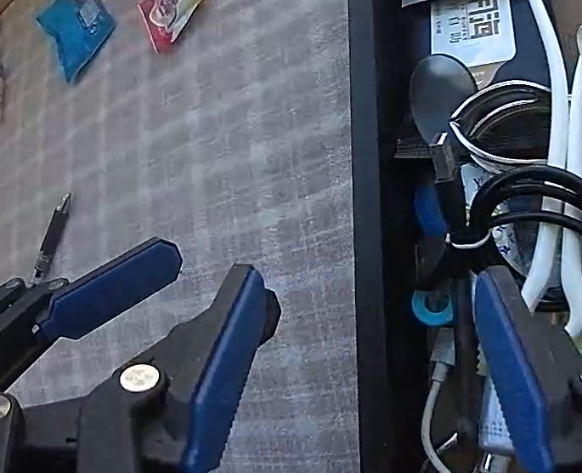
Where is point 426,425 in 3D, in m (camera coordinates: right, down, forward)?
(0.054, 0.081, 0.205)

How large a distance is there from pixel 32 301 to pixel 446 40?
205 millimetres

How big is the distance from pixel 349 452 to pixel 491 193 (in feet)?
0.525

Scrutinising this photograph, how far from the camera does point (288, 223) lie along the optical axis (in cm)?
28.5

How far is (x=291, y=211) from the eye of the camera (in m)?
0.285

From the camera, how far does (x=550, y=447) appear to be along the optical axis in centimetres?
6.7

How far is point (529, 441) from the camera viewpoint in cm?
7.3

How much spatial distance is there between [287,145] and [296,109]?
0.069 feet

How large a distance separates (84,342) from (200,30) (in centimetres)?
24.2

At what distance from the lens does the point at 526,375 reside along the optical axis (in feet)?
0.261

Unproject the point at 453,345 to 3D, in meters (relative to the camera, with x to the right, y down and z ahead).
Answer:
(0.066, 0.047, 0.209)

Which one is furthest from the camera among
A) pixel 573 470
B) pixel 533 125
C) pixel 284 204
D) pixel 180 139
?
pixel 180 139

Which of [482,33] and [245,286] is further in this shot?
[482,33]

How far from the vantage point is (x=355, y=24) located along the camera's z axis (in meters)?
0.221

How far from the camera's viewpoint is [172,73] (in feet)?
1.149

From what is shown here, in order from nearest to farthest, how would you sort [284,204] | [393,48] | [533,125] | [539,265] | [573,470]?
[573,470]
[539,265]
[533,125]
[393,48]
[284,204]

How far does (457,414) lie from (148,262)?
0.455 feet

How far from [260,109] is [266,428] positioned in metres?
0.183

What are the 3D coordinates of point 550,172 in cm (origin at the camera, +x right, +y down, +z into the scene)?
(7.9, -1.8, 14.5)

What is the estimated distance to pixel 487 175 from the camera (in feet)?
0.628

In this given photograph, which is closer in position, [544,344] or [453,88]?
[544,344]

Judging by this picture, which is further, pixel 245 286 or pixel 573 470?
pixel 245 286

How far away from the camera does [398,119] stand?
0.726 feet
